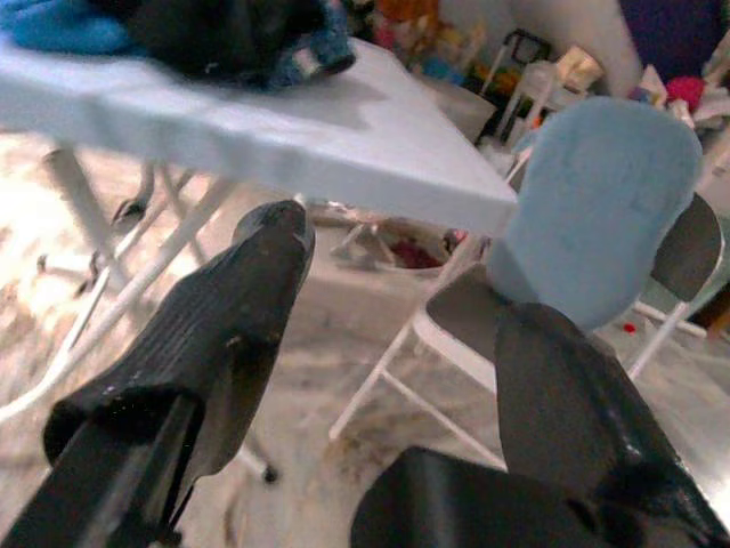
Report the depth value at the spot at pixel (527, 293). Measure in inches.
36.8 in
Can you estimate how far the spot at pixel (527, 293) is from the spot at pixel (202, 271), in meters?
0.942 m
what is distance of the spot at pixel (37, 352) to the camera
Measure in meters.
0.962 m
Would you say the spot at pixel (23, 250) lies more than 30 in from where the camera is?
yes
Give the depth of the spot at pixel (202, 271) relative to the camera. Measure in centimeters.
6.7 cm
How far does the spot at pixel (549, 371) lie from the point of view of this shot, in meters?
0.078 m
